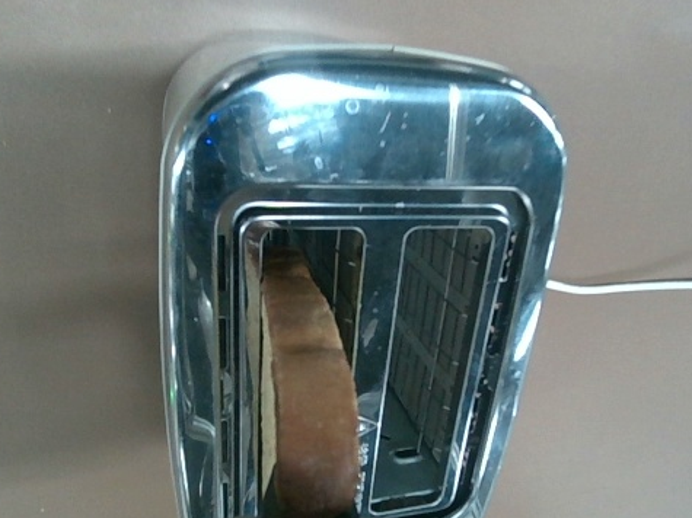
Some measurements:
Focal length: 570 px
<question>What is the depth value of the surface at (583, 165)? Use a full sentence.</question>
<answer>The camera is separated from the surface at (583, 165) by 436 mm.</answer>
<question>What is the depth value of the surface at (487, 466)? Use a full sentence.</question>
<answer>The camera is separated from the surface at (487, 466) by 265 mm.</answer>
<question>What is the depth value of the surface at (177, 125)? Use a full sentence.</question>
<answer>The camera is separated from the surface at (177, 125) by 181 mm.</answer>
<question>What is the depth value of the surface at (523, 176)? Use a full sentence.</question>
<answer>The camera is separated from the surface at (523, 176) by 209 mm.</answer>
<question>What is the depth value of the surface at (15, 454)? Use a full sentence.</question>
<answer>The camera is separated from the surface at (15, 454) by 391 mm.</answer>
<question>What is the depth value of the surface at (378, 128)? Use a full sentence.</question>
<answer>The camera is separated from the surface at (378, 128) by 189 mm.</answer>
<question>Tell me the distance from the camera to the surface at (491, 476). Use a full sentence.</question>
<answer>In this image, the depth of the surface at (491, 476) is roughly 270 mm.</answer>
<question>Distance of the surface at (15, 454) relative to the surface at (523, 176)? Use a full sentence.</question>
<answer>The distance separating the surface at (523, 176) and the surface at (15, 454) is roughly 389 mm.</answer>
